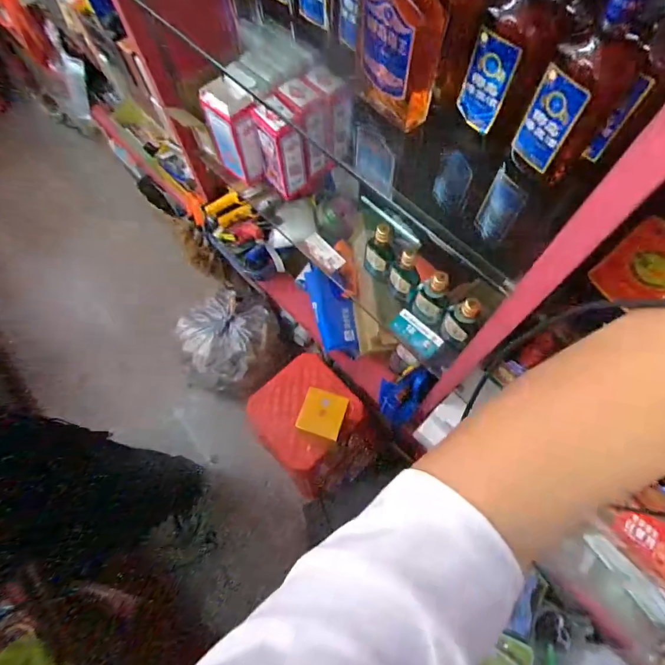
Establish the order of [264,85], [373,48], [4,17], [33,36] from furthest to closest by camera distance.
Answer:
1. [4,17]
2. [33,36]
3. [264,85]
4. [373,48]

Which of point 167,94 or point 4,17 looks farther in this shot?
point 4,17

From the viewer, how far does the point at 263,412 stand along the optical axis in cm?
116.4

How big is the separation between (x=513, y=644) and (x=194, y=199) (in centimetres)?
145.0

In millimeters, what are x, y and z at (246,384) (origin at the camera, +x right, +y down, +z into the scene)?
(-319, 191, 1520)

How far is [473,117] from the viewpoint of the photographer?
0.531m

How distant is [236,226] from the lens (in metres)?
1.157

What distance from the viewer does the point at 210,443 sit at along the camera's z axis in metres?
1.575

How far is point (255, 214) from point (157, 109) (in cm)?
31.4

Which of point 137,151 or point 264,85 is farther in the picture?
point 137,151

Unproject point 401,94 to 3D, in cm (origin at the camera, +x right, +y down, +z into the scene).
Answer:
(8.8, -30.2, 52.2)

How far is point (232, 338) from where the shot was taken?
1395mm

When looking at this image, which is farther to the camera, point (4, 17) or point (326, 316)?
point (4, 17)

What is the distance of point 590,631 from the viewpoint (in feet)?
3.416

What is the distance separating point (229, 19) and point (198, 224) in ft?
2.017

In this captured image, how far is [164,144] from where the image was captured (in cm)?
123.3

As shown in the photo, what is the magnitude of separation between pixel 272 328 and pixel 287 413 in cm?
44.2

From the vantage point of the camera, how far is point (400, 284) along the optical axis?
81.1 cm

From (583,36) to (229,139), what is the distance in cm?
65.0

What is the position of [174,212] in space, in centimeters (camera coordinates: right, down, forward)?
(-67.2, -51.1, 175.4)

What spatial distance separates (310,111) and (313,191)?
276mm

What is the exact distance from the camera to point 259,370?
1.546m

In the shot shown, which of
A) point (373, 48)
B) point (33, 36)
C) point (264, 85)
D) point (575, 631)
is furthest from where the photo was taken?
point (33, 36)
